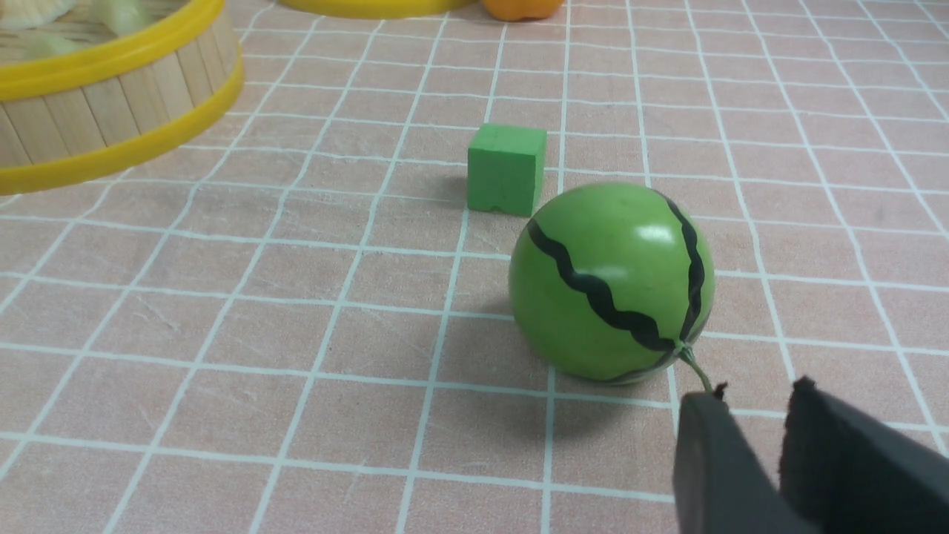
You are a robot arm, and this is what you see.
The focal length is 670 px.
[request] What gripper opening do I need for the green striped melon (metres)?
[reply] About 0.074 meters
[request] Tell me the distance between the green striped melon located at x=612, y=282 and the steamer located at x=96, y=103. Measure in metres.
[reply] About 0.299 meters
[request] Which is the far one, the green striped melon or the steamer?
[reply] The steamer
